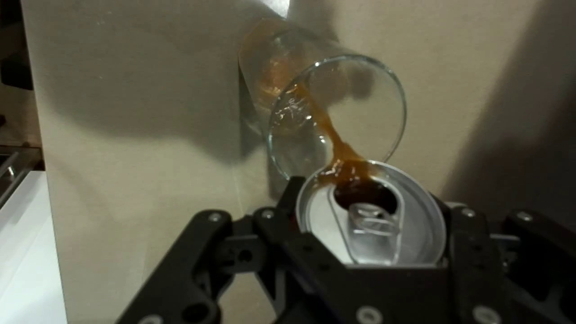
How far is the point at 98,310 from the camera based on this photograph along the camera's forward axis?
1.280 ft

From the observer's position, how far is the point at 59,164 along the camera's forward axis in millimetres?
292

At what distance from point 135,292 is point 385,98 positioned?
362 millimetres

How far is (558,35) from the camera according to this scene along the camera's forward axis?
0.358 m

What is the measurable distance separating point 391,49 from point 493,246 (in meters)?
0.262

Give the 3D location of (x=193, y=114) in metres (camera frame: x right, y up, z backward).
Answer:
(-0.088, 0.044, -0.300)

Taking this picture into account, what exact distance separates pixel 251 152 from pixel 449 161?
251 millimetres

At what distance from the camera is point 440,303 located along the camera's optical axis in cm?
8.4

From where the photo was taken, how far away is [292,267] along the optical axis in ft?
0.300

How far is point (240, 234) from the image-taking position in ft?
0.395

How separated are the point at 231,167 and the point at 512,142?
358 millimetres

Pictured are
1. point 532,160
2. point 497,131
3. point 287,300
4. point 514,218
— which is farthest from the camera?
point 532,160

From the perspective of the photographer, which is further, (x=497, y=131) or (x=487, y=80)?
(x=497, y=131)

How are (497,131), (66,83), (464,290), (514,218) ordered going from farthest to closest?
(497,131)
(66,83)
(514,218)
(464,290)

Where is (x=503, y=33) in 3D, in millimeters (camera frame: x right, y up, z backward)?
(220, 132, -339)

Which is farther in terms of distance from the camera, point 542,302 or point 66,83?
point 66,83

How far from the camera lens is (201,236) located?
106mm

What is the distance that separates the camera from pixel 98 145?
29.3 cm

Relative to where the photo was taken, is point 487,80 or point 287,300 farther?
point 487,80

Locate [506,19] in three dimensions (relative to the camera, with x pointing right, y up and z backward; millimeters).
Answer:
(217, 144, -332)

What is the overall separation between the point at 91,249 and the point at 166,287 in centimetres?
32.1

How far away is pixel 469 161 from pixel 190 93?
0.348 m

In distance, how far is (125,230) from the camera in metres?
0.345
